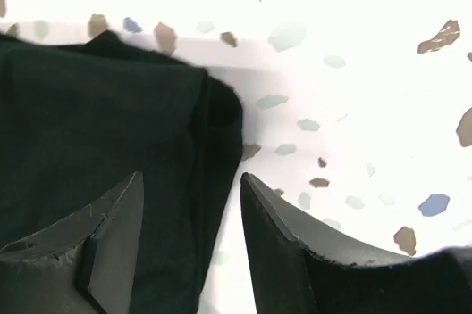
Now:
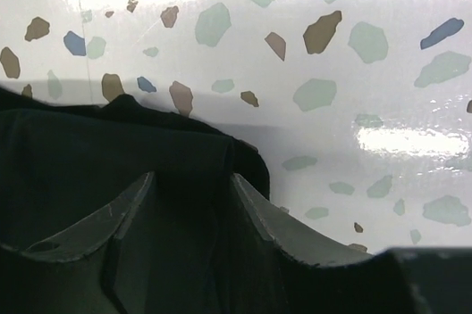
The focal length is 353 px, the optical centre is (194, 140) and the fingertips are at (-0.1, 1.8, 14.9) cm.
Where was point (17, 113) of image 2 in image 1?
[0, 47]
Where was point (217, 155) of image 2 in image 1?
[193, 85]
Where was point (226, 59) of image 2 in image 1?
[209, 0]
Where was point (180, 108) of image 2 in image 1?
[162, 49]
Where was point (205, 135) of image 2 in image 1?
[183, 67]
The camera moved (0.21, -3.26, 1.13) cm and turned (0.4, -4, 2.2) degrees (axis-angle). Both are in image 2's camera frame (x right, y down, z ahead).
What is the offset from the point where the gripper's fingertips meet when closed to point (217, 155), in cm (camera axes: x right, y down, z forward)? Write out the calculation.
Same point in image 1: (193, 85)
Lens distortion: small
Without the rotation = (193, 85) rotated by (-0.4, 4, -2.2) degrees = (216, 87)
Disparity in y = 87 - 155 = -68 px
Pixels from centre = 87 - 140 = -53 px
Depth = (focal length * move down - pixels from centre * move ahead) / disparity = (353 * (-3.26) - (-53) * 1.13) / (-68) = (-1150.78 - (-59.89)) / (-68) = -1090.89 / (-68) = 16.0 cm
Right of the camera = (x - centre x) * depth / focal length = (217 - 194) * 16.0 / 353 = 1.0 cm
Down from the camera = (y - centre y) * depth / focal length = (155 - 140) * 16.0 / 353 = 0.7 cm
Offset = (right, down, depth) - fingertips = (1.0, 0.7, 16.0) - (-0.1, 1.8, 14.9) = (1.1, -1.1, 1.1) cm
If I closed now, would that point be between the fingertips? no
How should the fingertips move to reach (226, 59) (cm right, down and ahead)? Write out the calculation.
Same point in image 1: (209, 0)
Lens distortion: small
Without the rotation = (209, 0) rotated by (-0.4, 4, -2.2) degrees = (228, 1)
Disparity in y = 1 - 59 = -58 px
Pixels from centre = 1 - 140 = -139 px
Depth = (focal length * move down - pixels from centre * move ahead) / disparity = (353 * (-3.26) - (-139) * 1.13) / (-58) = (-1150.78 - (-157.07)) / (-58) = -993.71 / (-58) = 17.1 cm
Right of the camera = (x - centre x) * depth / focal length = (226 - 194) * 17.1 / 353 = 1.6 cm
Down from the camera = (y - centre y) * depth / focal length = (59 - 140) * 17.1 / 353 = -3.9 cm
Offset = (right, down, depth) - fingertips = (1.6, -3.9, 17.1) - (-0.1, 1.8, 14.9) = (1.7, -5.7, 2.2) cm
If I closed now, would that point be between the fingertips? no
